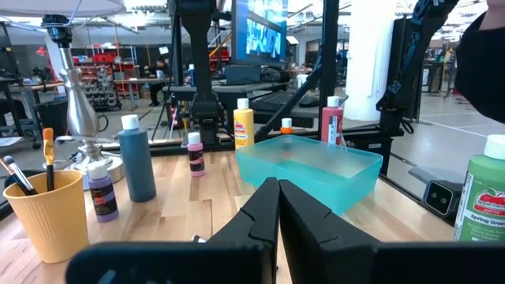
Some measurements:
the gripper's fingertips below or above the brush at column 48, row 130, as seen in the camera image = Below.
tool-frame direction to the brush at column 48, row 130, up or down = Down.
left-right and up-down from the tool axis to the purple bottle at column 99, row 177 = Left 10.6 inches, then down 5.5 inches.
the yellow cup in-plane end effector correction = Left 10.6 inches, then down 5.3 inches.
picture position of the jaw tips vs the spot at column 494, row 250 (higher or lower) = Higher.
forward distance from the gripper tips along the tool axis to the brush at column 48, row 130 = 9.2 inches.
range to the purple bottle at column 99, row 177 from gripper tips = 16.3 inches.
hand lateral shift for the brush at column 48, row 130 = Left 11.6 inches.
